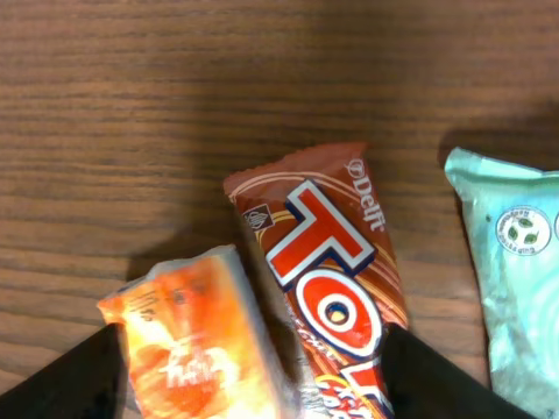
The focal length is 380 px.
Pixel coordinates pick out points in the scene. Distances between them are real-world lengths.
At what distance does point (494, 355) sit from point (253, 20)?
0.153 meters

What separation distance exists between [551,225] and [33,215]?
0.184m

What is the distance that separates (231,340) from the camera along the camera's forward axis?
11.9 centimetres

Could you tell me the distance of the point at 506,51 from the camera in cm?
14.3

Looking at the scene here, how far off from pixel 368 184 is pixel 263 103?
0.168ft

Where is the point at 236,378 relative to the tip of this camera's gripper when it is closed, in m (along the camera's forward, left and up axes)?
(0.024, 0.005, -0.020)

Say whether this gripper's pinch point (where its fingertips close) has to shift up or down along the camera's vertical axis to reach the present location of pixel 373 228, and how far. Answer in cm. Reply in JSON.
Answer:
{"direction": "up", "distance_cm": 2.8}

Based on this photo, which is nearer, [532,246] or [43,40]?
[532,246]

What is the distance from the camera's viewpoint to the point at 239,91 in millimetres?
146

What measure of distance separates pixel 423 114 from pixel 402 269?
59mm

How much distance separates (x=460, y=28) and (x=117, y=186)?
14.4 cm

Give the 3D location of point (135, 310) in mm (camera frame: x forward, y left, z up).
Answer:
(124, 49, -34)

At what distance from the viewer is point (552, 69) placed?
0.143 metres

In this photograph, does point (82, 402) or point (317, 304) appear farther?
point (317, 304)

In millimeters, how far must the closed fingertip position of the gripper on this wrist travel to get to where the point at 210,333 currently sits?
29

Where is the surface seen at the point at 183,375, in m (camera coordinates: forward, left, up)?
(0.122, 0.032, -0.055)

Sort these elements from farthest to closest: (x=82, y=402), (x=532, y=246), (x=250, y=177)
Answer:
1. (x=250, y=177)
2. (x=532, y=246)
3. (x=82, y=402)

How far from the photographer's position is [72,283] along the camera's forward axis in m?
0.151

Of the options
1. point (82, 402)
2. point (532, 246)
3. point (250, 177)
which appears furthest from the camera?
point (250, 177)

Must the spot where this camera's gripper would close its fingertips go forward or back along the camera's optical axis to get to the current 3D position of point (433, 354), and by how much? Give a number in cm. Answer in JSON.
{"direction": "back", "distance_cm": 1.8}

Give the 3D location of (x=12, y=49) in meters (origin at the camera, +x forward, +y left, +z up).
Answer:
(0.147, 0.111, 0.066)

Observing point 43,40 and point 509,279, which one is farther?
point 43,40

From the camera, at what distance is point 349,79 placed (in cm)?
14.5

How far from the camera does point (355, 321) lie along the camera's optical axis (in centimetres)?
12.6

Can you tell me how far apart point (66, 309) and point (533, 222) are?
17.2cm

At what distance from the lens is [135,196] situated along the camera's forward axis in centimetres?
14.9

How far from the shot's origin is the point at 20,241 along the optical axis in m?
0.151
